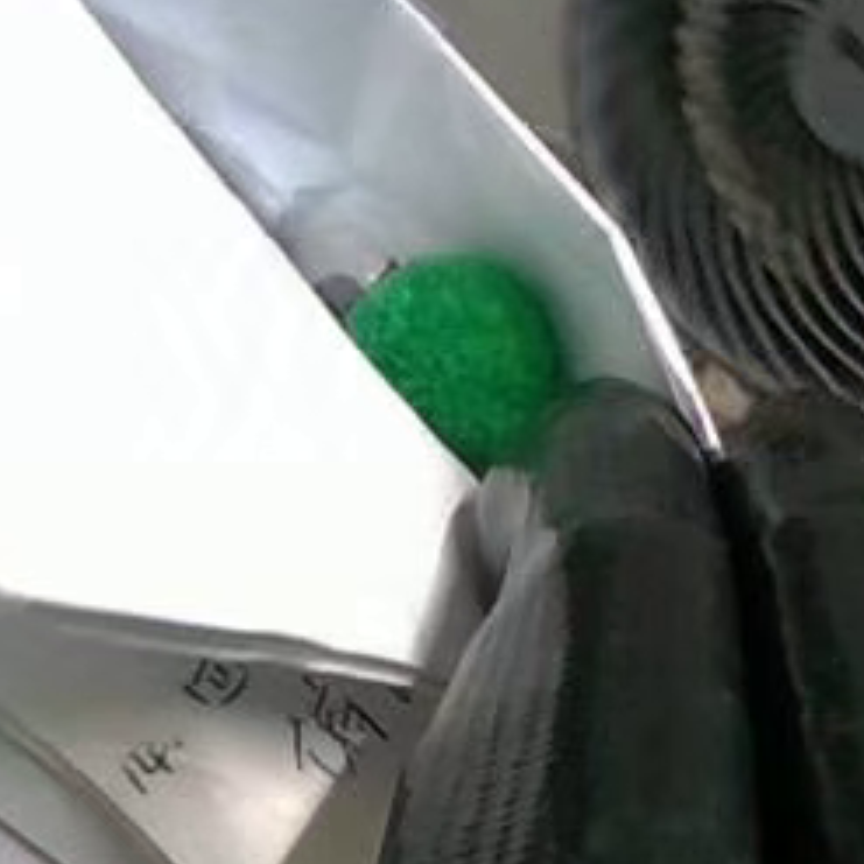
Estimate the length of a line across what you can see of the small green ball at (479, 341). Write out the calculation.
Actual span ≈ 1.4 cm
Opposite edges: (411, 402), (539, 289)
Span in pixels = sqrt((539 - 411)^2 + (402 - 289)^2) = 171 px
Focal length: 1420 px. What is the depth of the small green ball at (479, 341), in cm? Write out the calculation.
Depth = focal length * actual span / span in pixels = 1420 * 1.4 / 171 = 11.6 cm
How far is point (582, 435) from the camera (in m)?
0.10
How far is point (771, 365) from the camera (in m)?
0.52
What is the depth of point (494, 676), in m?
0.07
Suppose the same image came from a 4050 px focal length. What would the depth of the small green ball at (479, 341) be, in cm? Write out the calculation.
Depth = focal length * actual span / span in pixels = 4050 * 1.4 / 171 = 33.2 cm
